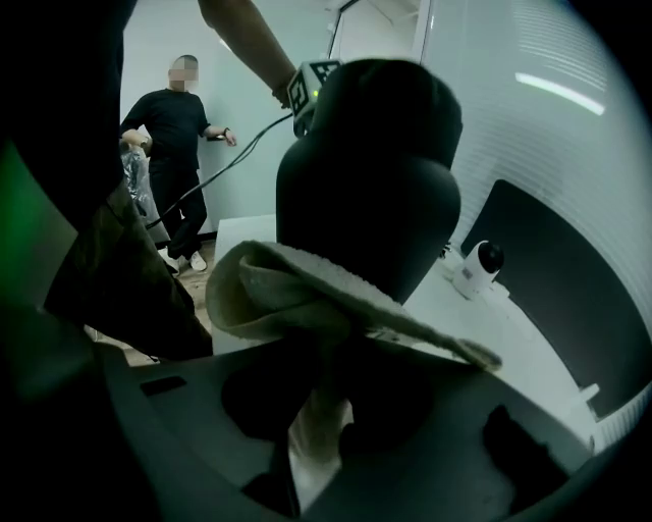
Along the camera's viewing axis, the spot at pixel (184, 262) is 129.0 cm out.
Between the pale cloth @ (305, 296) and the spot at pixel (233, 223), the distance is 32.3 cm.
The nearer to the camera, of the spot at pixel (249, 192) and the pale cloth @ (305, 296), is the pale cloth @ (305, 296).
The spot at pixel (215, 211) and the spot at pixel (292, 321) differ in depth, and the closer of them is the spot at pixel (292, 321).
